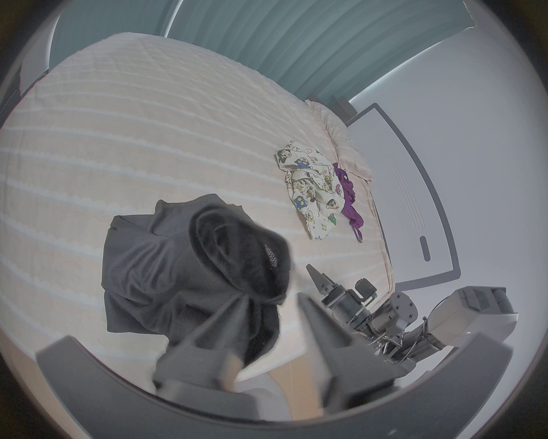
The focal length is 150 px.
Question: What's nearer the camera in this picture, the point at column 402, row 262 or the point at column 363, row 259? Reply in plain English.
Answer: The point at column 363, row 259, by the look of it.

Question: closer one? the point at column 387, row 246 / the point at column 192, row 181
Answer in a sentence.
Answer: It's the point at column 192, row 181.

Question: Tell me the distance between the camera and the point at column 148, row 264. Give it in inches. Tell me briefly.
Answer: 6.6 in, roughly.

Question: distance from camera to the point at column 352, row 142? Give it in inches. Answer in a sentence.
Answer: It's roughly 38.5 in from the lens.

